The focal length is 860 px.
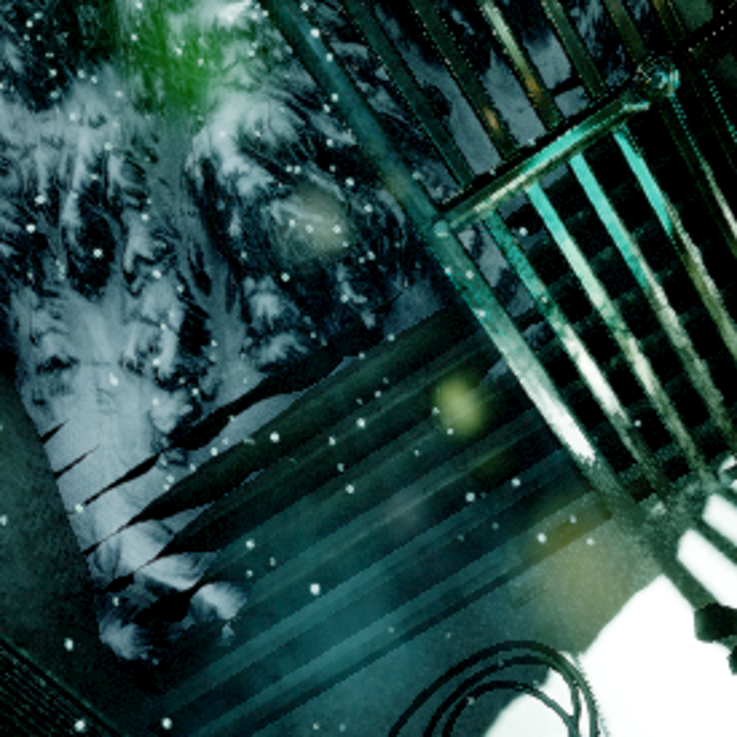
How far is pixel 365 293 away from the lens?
3857 millimetres

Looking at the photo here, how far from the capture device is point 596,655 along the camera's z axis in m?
2.99

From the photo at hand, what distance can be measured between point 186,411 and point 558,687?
2084mm

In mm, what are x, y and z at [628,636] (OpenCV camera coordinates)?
(898, 911, 2972)

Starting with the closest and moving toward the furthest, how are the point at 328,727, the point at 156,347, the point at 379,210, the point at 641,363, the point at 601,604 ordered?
the point at 641,363 < the point at 601,604 < the point at 328,727 < the point at 379,210 < the point at 156,347

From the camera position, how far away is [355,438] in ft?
12.6

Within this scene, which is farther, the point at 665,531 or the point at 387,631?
the point at 387,631

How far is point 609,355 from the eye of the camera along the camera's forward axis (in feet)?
11.8

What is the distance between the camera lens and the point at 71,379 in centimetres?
434

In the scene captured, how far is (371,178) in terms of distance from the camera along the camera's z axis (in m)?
3.71

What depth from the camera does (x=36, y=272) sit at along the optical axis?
4.25 meters

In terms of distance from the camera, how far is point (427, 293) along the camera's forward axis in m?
3.87

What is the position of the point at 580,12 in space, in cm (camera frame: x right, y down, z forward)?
(95, -160, 371)

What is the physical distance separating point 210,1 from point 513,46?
5.67 ft

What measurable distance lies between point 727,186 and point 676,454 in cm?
114

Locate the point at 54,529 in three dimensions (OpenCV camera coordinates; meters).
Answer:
(-1.46, 0.73, 4.10)

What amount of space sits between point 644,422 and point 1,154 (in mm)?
3252

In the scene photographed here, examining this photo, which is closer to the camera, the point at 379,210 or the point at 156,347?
the point at 379,210

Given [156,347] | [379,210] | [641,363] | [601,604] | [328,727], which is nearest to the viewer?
[641,363]

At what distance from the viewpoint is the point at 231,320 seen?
4062 mm

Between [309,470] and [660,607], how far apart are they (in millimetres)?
1617

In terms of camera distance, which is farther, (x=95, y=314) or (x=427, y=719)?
(x=95, y=314)

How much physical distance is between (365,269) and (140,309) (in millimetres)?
1119
